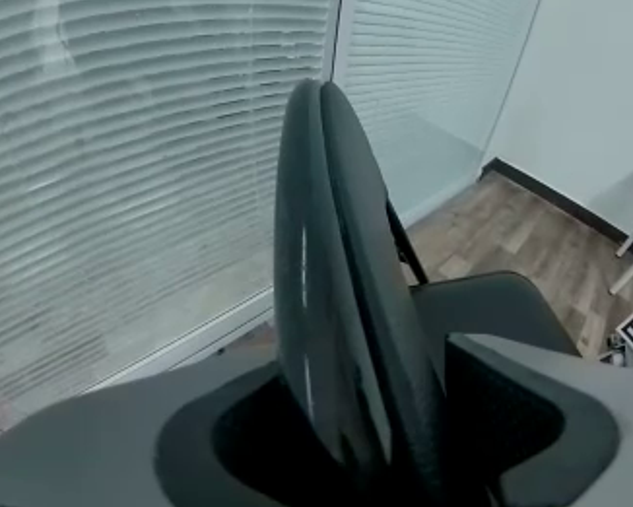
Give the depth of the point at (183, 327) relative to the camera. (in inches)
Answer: 29.1 inches.
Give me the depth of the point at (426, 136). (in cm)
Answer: 89.4 centimetres.
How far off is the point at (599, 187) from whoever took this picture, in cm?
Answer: 108.1 centimetres.
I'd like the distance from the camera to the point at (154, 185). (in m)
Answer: 0.481 metres.
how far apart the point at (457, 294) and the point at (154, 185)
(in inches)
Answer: 22.6 inches.
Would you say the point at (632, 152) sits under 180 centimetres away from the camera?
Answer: Yes.
